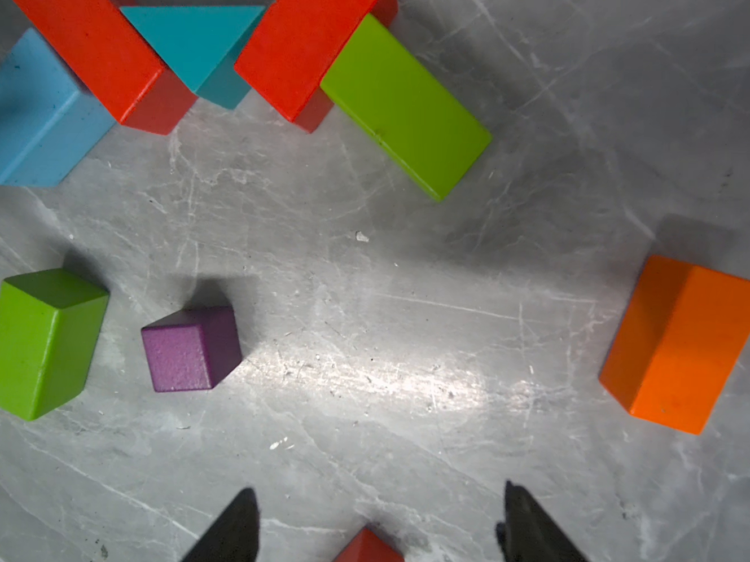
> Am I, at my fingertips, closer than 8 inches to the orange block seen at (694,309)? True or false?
true
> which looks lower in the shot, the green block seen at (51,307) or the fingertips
In the shot, the fingertips appear lower than the green block seen at (51,307).
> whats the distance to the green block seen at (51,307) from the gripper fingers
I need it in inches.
From the end effector fingertips to the green block seen at (51,307) it is 6.6 inches.
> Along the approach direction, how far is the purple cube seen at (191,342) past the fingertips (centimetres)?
To be level with the purple cube seen at (191,342), the gripper must still advance 7.9 centimetres.
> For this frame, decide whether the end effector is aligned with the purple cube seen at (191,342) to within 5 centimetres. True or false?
false
